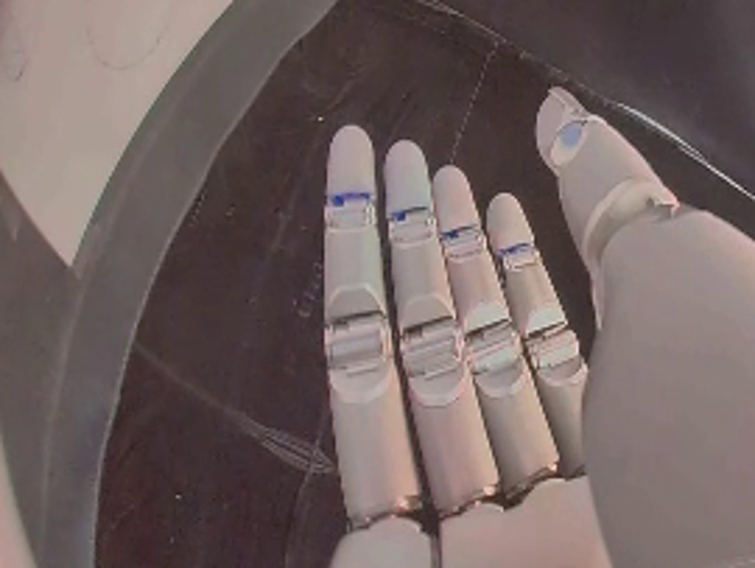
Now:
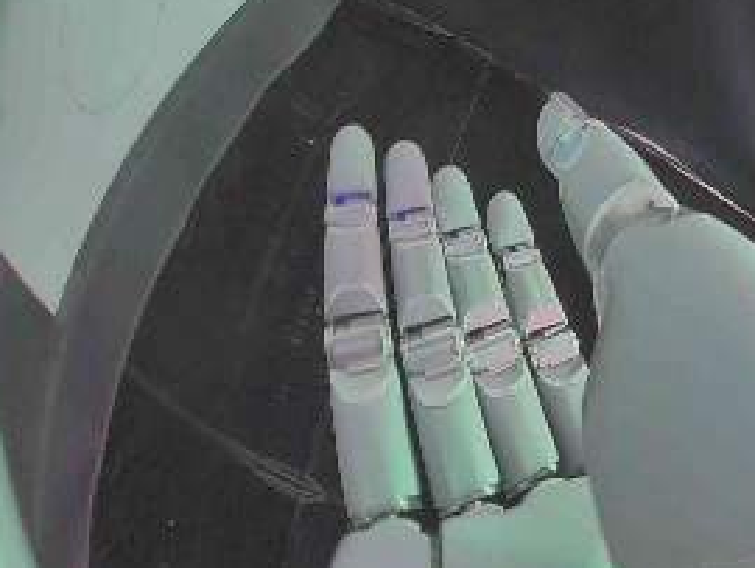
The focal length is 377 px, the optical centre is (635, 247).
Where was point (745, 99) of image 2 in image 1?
[750, 81]
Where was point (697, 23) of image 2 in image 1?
[704, 5]
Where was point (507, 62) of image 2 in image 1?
[514, 42]
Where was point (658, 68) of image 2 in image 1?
[664, 49]
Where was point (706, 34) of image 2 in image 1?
[712, 16]
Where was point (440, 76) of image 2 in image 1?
[447, 56]
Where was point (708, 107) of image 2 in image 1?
[714, 89]
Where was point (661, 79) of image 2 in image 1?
[667, 60]
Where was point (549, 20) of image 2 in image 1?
[556, 1]
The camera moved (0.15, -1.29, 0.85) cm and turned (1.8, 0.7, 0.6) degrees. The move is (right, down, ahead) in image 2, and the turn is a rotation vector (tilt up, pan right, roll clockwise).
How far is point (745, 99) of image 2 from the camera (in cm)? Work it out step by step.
Match in image 1: (750, 81)
Lens distortion: too large to triangulate
Depth: about 100.2 cm
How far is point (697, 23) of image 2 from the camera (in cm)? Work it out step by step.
Match in image 1: (704, 5)
Lens distortion: too large to triangulate
Depth: about 88.9 cm
